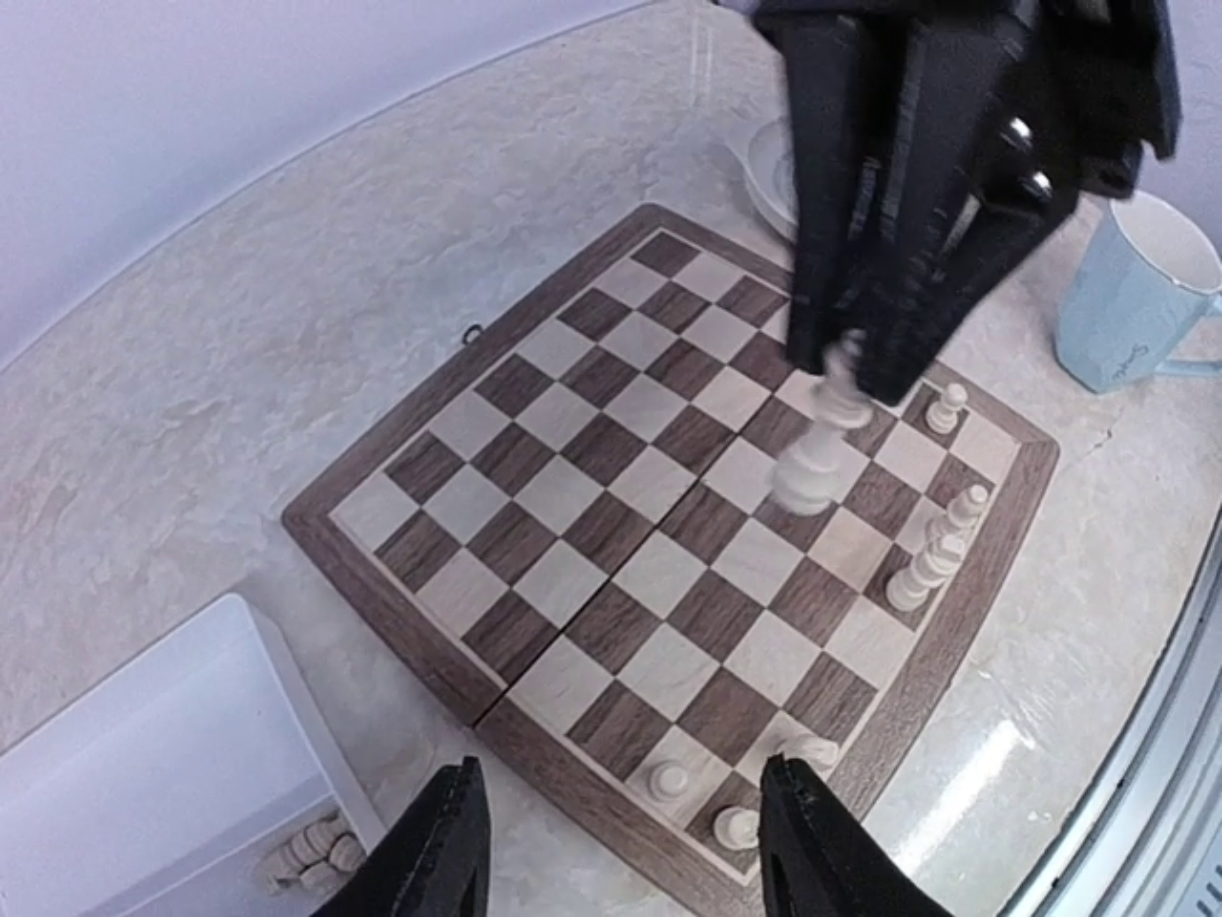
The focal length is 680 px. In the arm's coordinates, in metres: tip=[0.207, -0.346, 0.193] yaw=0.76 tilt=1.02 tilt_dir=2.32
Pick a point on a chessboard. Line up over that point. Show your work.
Chessboard: at (554, 530)
Going straight down, the gripper lands at: (621, 821)
Offset right in the picture ≈ -0.026 m
Offset up in the picture ≈ 0.124 m
Picture right, in the arm's axes = (cos(yaw), sin(yaw)) = (cos(0.76), sin(0.76)) = (0.725, 0.689)
Picture up, in the arm's axes = (-sin(yaw), cos(yaw)) = (-0.689, 0.725)
Move = offset right * picture right + offset up * picture up = -0.026 * (0.725, 0.689) + 0.124 * (-0.689, 0.725) = (-0.104, 0.072) m
Target = tip + move = (0.207, -0.346) + (-0.104, 0.072) = (0.103, -0.274) m
Distance to move = sqrt((-0.104)^2 + 0.072^2) = 0.126 m
Lined up before the move (within 0.02 m)? 0.126 >= 0.02, so no
